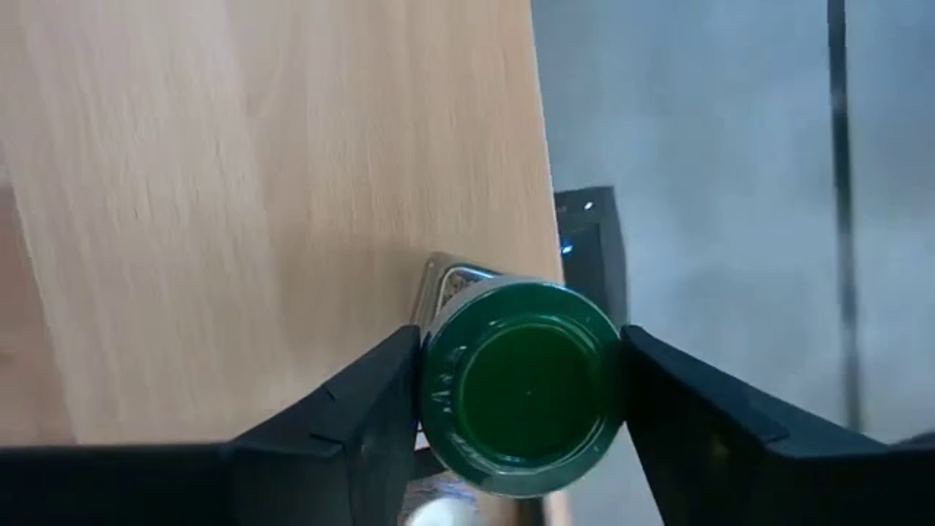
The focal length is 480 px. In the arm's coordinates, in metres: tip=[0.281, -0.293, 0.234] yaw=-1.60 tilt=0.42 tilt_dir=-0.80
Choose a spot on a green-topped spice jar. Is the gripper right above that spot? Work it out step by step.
Green-topped spice jar: pixel (520, 383)
Going straight down, the gripper lands at: (520, 345)
Offset right in the image ≈ -0.006 m
Offset up in the image ≈ -0.004 m
Image right, in the arm's axes = (cos(yaw), sin(yaw)) = (cos(-1.60), sin(-1.60)) = (-0.029, -1.000)
Image up, in the arm's axes = (-sin(yaw), cos(yaw)) = (1.000, -0.029)
Move = offset right × image right + offset up × image up = -0.006 × (-0.029, -1.000) + (-0.004) × (1.000, -0.029) = (-0.004, 0.006) m
New position = tip + move = (0.281, -0.293) + (-0.004, 0.006) = (0.277, -0.287) m
Length of the move = √((-0.004)² + 0.006²) = 0.007 m
Lined up (within 0.02 m)? 0.007 < 0.02, so yes
